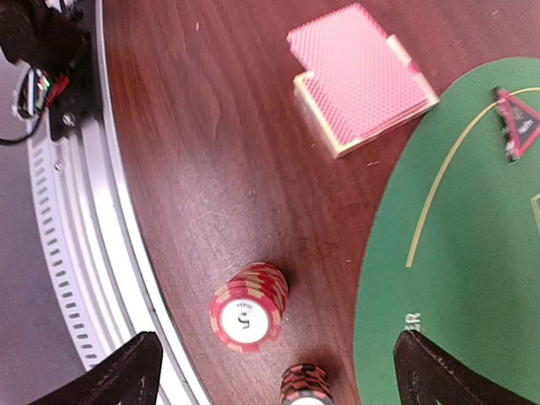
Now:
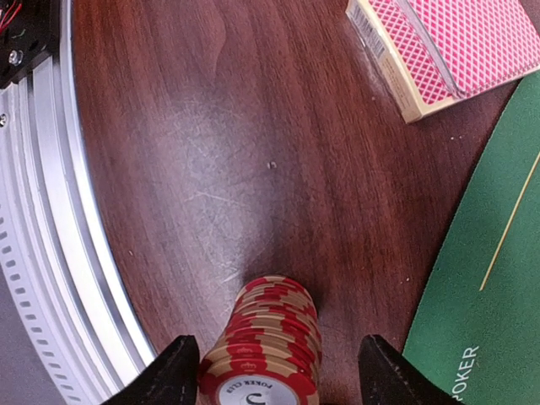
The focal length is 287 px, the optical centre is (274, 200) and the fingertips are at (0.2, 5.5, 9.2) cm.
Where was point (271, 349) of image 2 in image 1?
[250, 283]
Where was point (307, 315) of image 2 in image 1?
[276, 277]
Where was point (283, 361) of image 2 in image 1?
[258, 290]
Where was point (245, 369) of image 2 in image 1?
[236, 294]
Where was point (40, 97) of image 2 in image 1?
[90, 150]
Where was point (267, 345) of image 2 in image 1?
[248, 282]
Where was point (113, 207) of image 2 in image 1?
[150, 225]
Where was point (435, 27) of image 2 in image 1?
[342, 97]
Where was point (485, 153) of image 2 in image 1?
[396, 171]
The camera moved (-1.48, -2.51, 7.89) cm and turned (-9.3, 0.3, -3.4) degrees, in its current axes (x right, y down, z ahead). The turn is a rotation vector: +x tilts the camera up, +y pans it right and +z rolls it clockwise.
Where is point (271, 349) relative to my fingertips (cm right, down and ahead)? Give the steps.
In image 1: (250, 283)
Lens distortion: too large to triangulate
Estimated depth ≈ 7.8 cm
Right of the camera ≈ -0.1 cm
Down from the camera ≈ 4.4 cm
Offset = (right, down, depth) − fingertips = (-0.1, 4.4, 7.8) − (0.2, 5.5, 9.2) = (-0.3, -1.1, -1.4) cm
Would closing now pinch that exact spot? maybe
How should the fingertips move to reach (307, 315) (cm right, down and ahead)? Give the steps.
In image 1: (276, 277)
Lens distortion: small
Without the rotation = (276, 277) rotated by (9.3, -0.3, 3.4) degrees = (271, 229)
Shift in y = 229 − 315 = -86 px
Pixels from centre = 229 − 200 = 29 px
Depth = (focal length × move down − pixels from centre × move ahead) ÷ shift = (287 × (-2.51) − 29 × 7.89) ÷ (-86) = (-720.37 − 228.81) ÷ (-86) = -949.18 ÷ (-86) = 11.0 cm
Right of the camera ≈ 1.4 cm
Down from the camera ≈ 4.7 cm
Offset = (right, down, depth) − fingertips = (1.4, 4.7, 11.0) − (0.2, 5.5, 9.2) = (1.2, -0.8, 1.8) cm
Would closing now pinch that exact spot? no
